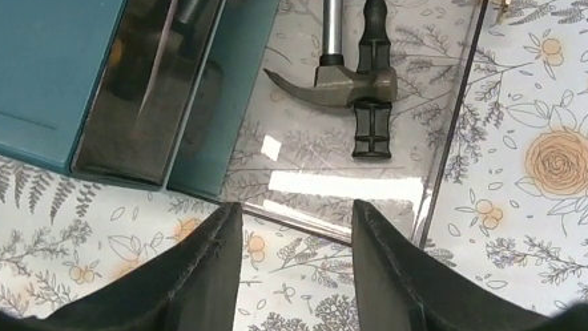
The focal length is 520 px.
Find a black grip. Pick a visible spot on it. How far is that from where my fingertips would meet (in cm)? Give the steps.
Where the fingertips would meet: at (296, 214), depth ≈ 14.9 cm
Black grip: at (373, 113), depth ≈ 31.6 cm
Forward = object depth − fingertip depth = 31.6 − 14.9 = 16.7 cm
Right of the fingertips ≈ 4.5 cm
Down from the fingertips ≈ -3.9 cm
Distance = √(forward² + right² + down²) = √(16.7² + 4.5² + (-3.9)²) = 17.7 cm
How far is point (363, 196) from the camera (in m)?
0.325
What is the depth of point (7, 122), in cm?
19.4
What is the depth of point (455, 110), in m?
0.321
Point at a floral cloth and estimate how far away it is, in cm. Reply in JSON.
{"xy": [583, 193], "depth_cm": 30.1}
